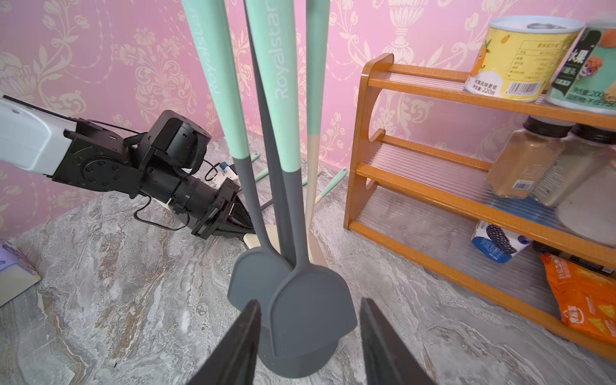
Question: How far back from the lens is the hanging grey blade seen at (309, 309)?
A: 4in B: 1in C: 9in D: 2in
Answer: C: 9in

Question: I'm trying to figure out if the surface at (562, 178) or the surface at (89, 231) is closer to the camera. Which?
A: the surface at (562, 178) B: the surface at (89, 231)
Answer: A: the surface at (562, 178)

Question: Compute the depth of the surface at (509, 328) in camera coordinates.
A: 7in B: 13in
Answer: B: 13in

